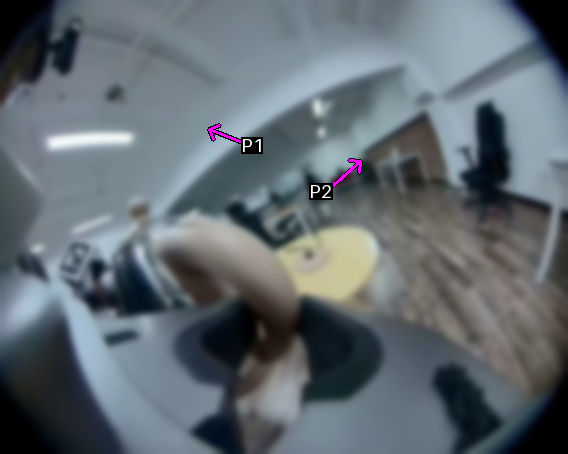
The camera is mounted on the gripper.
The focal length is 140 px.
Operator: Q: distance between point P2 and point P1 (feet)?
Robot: 16.9 feet
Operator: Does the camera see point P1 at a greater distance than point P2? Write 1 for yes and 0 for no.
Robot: 0
